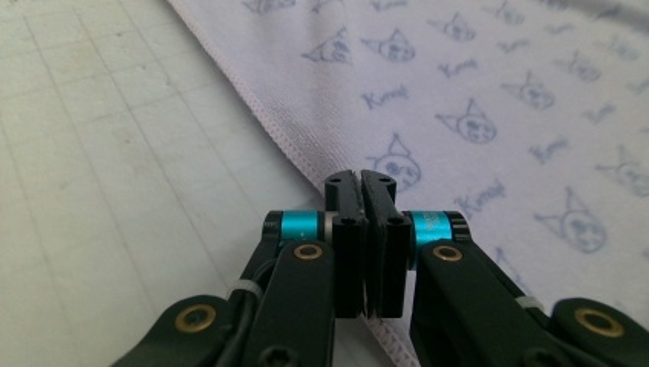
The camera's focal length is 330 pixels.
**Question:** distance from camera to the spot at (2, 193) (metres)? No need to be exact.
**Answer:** ~0.11 m

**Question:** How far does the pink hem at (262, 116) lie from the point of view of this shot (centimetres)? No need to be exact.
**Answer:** ~13 cm

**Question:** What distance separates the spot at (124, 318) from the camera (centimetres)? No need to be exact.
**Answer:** ~9 cm

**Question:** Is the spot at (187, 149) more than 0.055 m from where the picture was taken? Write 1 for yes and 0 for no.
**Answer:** 1

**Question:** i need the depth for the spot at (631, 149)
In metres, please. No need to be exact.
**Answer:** ~0.18 m

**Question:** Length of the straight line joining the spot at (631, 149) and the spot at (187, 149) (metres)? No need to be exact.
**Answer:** ~0.22 m

